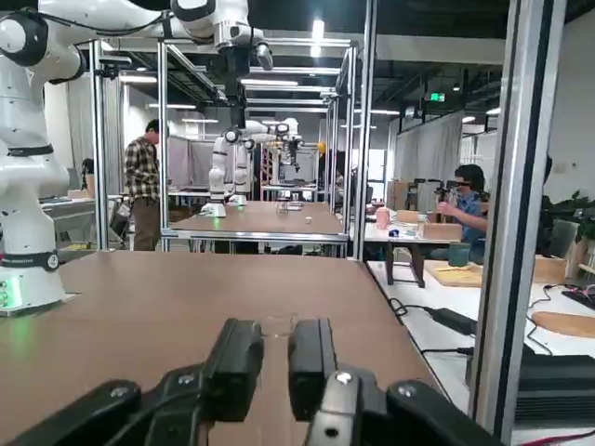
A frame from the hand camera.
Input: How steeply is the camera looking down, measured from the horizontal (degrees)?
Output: 8°.
